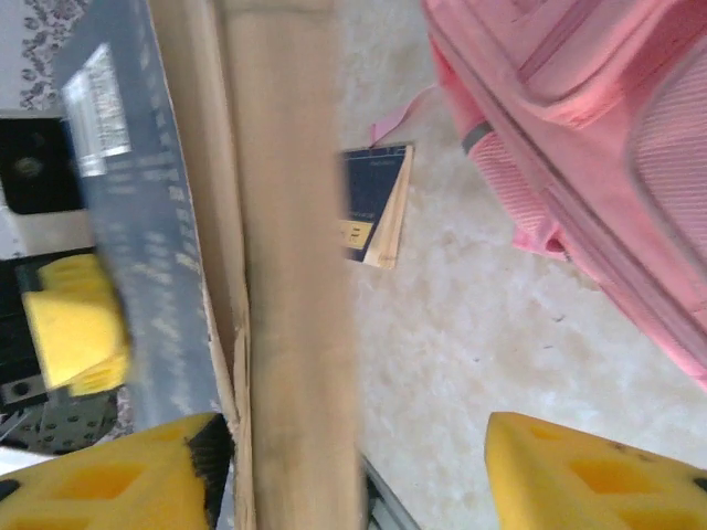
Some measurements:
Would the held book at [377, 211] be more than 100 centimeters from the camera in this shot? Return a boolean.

false

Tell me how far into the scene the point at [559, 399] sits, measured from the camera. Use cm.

Looks like 29.5 centimeters.

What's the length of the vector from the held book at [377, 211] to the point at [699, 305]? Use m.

0.335 meters

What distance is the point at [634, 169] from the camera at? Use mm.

Close to 164 millimeters.

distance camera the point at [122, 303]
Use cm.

14.3 centimeters, roughly.

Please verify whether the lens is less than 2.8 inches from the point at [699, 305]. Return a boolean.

false

